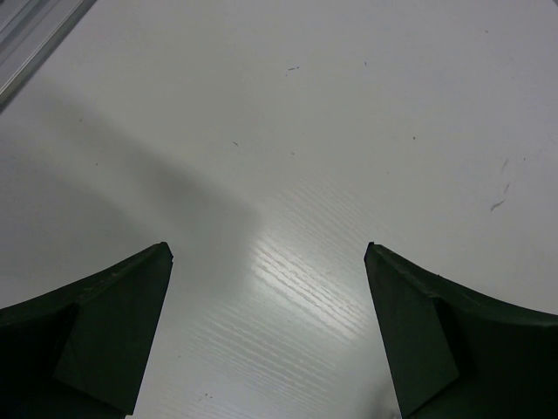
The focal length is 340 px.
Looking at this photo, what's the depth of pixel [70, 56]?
Roughly 21.0 cm.
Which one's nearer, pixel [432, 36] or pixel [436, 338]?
Pixel [436, 338].
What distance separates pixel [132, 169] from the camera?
It's about 22.0 cm away.
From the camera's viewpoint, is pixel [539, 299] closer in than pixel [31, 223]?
no
